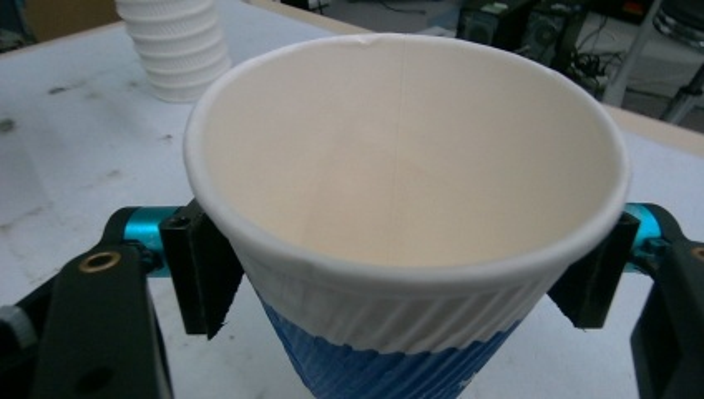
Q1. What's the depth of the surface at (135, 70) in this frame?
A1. Estimated at 39 centimetres.

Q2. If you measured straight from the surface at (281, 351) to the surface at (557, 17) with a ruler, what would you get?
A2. Estimated: 158 centimetres.

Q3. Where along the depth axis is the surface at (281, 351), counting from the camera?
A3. Roughly 17 centimetres.

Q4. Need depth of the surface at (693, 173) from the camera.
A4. The depth is 24 centimetres.

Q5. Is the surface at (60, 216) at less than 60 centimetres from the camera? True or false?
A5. true

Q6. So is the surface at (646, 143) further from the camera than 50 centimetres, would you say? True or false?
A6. false

